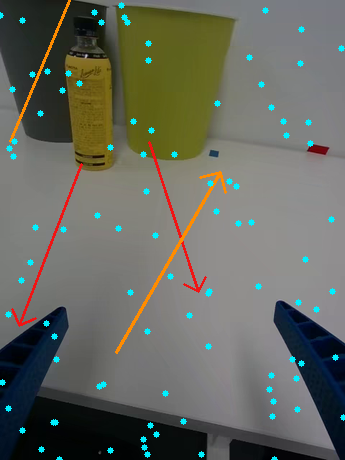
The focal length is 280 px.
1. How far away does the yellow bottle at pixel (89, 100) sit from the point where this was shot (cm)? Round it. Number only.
40
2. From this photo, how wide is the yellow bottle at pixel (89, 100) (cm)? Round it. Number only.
6
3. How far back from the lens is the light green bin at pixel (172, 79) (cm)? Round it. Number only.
44
